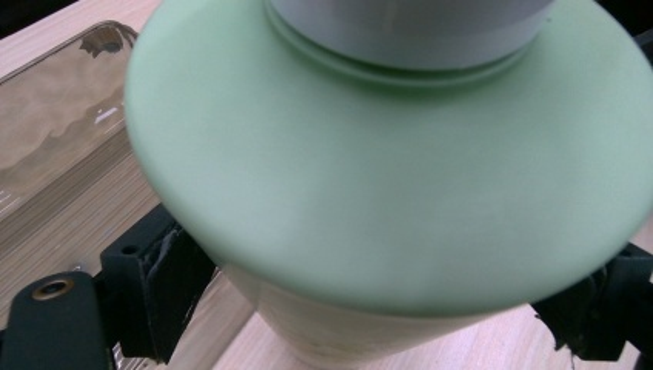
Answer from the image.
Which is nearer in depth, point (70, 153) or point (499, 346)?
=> point (499, 346)
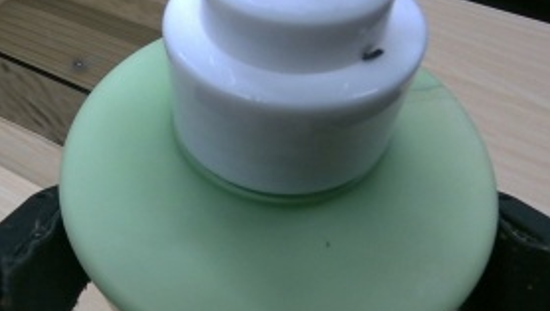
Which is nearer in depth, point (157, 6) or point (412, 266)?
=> point (412, 266)
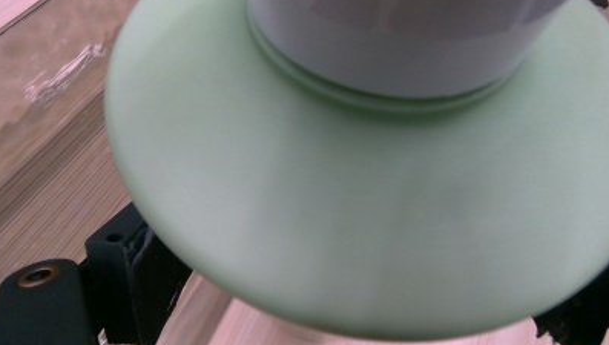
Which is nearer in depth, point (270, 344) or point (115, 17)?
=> point (270, 344)
